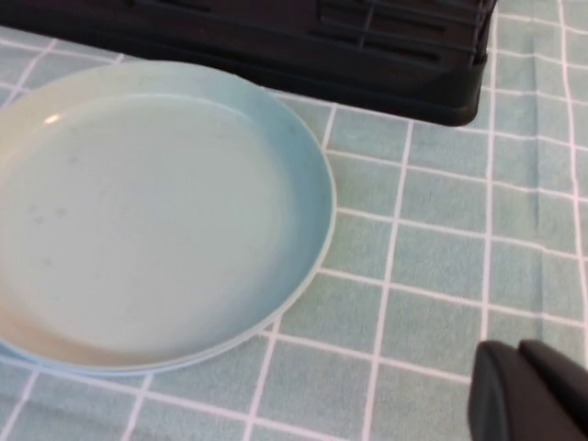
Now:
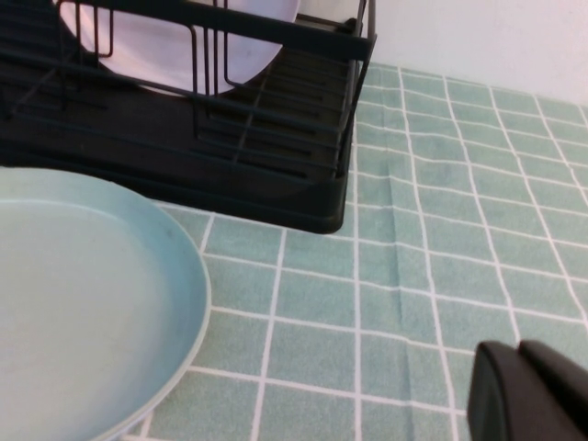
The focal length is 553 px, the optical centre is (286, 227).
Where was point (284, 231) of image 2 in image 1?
[410, 123]
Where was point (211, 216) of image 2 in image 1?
[333, 107]
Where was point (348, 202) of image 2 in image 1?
[484, 87]
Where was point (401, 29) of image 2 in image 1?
out of view
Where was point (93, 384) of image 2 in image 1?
[227, 281]
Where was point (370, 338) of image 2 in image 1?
[502, 245]
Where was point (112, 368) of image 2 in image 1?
[244, 267]
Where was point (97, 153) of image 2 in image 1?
[217, 40]
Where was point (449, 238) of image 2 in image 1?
out of view
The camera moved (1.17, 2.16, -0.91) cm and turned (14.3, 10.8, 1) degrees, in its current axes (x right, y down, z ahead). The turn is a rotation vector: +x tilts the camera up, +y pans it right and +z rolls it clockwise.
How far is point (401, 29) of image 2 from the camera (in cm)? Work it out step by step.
In image 1: out of view, so can't triangulate
Estimated depth: about 60.9 cm
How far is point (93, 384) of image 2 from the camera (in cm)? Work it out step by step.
In image 1: (227, 281)
Lens distortion: small
Without the rotation = (227, 281) rotated by (-14.3, -10.8, -1) degrees = (113, 435)
Shift in y = 435 - 384 = 51 px
Pixels from centre = 435 - 227 = 208 px
Depth = (focal length * move down - pixels from centre * move ahead) / shift = (553 * 2.16 - 208 * (-0.91)) / 51 = (1194.48 - (-189.28)) / 51 = 1383.76 / 51 = 27.1 cm
